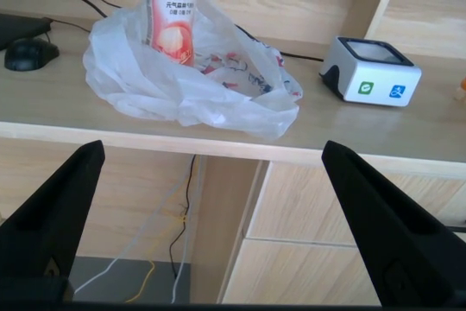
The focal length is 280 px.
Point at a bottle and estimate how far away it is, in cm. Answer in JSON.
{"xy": [171, 14], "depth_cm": 31.3}
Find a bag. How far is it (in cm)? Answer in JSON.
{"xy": [234, 93], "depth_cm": 22.8}
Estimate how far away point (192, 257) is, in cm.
106.0
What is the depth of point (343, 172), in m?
0.12
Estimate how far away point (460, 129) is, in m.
0.37
